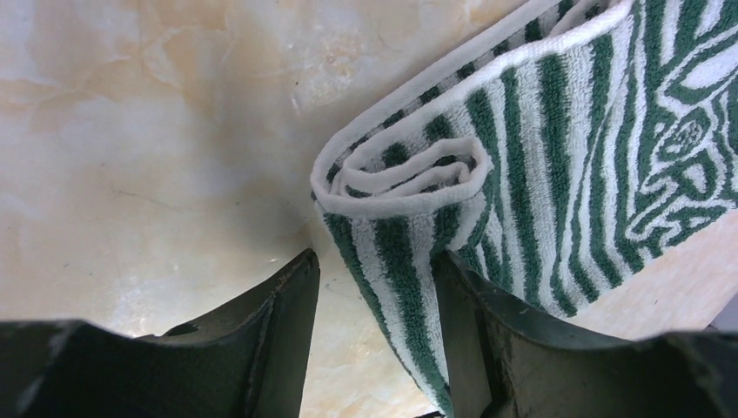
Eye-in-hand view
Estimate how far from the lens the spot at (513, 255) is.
7.3in.
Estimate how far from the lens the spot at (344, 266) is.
6.4in.
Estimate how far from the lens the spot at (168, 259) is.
4.9in.
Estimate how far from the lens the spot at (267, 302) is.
3.5in.
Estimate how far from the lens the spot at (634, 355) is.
1.6in.
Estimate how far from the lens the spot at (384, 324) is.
6.4in.
